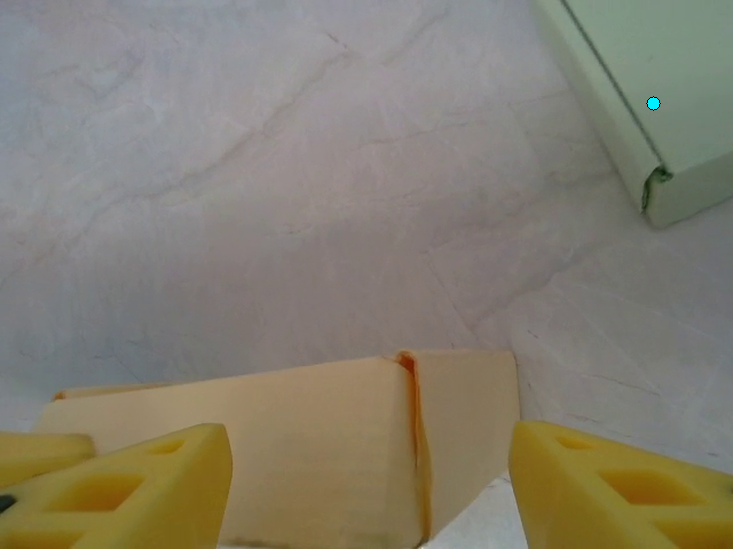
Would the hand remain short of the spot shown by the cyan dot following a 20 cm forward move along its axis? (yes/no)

No

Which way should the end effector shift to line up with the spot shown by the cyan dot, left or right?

Right

